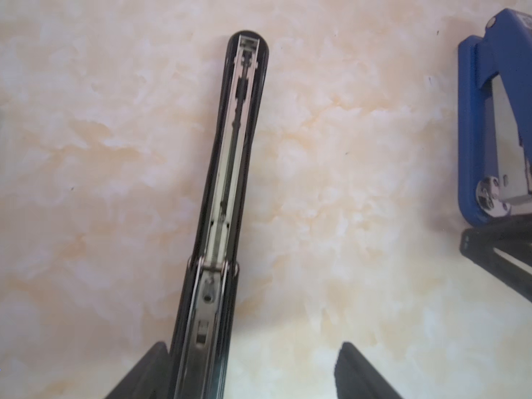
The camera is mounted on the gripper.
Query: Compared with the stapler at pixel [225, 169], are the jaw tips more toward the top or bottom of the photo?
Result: Bottom
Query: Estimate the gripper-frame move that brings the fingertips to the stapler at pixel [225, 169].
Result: 15 mm left, 45 mm up and 84 mm forward
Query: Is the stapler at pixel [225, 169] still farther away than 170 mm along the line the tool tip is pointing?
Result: No
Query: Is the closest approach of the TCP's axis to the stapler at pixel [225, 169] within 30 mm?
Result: No
